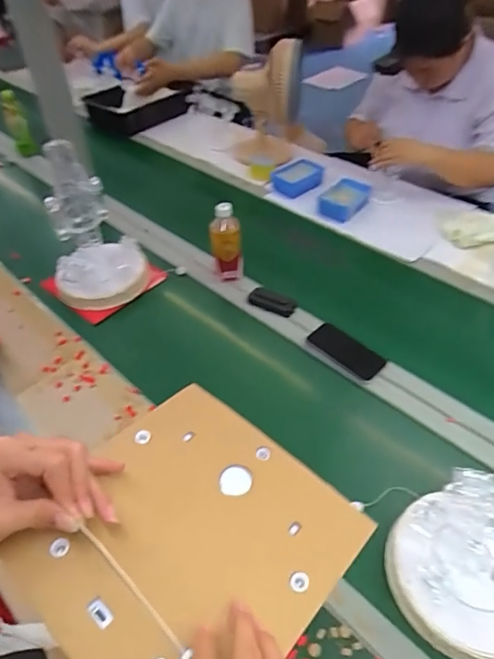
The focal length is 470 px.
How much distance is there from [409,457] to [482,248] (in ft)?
1.923

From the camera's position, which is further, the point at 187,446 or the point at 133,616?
the point at 187,446

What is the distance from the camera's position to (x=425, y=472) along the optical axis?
2.700ft

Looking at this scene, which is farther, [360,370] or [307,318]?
[307,318]

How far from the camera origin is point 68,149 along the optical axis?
89.9 centimetres

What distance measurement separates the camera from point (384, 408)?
0.856 m

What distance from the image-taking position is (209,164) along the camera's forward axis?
5.091 feet

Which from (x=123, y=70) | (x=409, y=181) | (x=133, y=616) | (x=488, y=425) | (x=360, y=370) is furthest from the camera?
(x=123, y=70)

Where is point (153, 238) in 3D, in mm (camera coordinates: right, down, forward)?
(-248, -240, 1231)

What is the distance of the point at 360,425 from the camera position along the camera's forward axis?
0.893 meters

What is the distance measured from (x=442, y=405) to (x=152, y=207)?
1.169 m

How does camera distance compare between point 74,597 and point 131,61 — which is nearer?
point 74,597

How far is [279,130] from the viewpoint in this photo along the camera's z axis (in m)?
1.560

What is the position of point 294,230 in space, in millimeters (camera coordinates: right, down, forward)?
(130, -273, 1277)

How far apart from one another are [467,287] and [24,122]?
1.445 metres

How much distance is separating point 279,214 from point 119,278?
528 millimetres

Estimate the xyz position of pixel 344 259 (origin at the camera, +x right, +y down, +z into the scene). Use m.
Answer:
(0.234, -0.168, 1.118)

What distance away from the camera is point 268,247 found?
1211 millimetres

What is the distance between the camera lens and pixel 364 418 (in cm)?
88.4

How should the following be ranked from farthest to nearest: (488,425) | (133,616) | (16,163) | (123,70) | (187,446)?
(123,70) → (16,163) → (488,425) → (187,446) → (133,616)

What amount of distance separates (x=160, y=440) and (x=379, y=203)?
1.037m

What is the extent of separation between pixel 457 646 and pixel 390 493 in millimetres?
213

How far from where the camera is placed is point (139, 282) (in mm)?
1048
